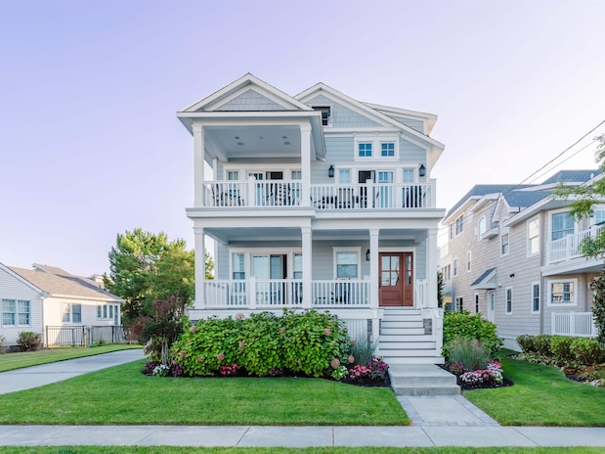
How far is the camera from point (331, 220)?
444 inches

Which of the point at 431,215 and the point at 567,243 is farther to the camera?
the point at 567,243

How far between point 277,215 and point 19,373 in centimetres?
824

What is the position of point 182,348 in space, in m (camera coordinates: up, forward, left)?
(-2.91, 9.08, 2.88)

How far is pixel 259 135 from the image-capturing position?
11665 mm

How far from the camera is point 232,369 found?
892cm

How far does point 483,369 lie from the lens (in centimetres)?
869

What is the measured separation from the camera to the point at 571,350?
1086cm

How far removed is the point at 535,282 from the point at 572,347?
5.05 meters

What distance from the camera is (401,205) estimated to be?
11.4 m

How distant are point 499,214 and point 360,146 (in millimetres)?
9188

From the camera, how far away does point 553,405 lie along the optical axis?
6.48 metres

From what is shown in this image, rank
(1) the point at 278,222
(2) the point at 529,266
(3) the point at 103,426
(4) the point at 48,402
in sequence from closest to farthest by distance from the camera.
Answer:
(3) the point at 103,426 → (4) the point at 48,402 → (1) the point at 278,222 → (2) the point at 529,266

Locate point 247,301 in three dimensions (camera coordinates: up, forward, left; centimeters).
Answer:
(-212, 1075, 155)

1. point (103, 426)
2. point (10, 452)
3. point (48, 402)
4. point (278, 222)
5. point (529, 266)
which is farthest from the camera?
point (529, 266)

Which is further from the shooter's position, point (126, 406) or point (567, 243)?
point (567, 243)

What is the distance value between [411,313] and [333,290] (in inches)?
97.2

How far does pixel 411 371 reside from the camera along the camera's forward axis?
8.65m

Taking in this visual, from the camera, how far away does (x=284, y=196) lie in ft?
37.2

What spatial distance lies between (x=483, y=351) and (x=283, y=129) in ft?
25.9

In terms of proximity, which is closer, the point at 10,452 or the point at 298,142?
the point at 10,452

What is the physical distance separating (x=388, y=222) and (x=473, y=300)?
13685 mm

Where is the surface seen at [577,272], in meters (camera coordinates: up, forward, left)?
(-1.60, 13.39, -9.73)
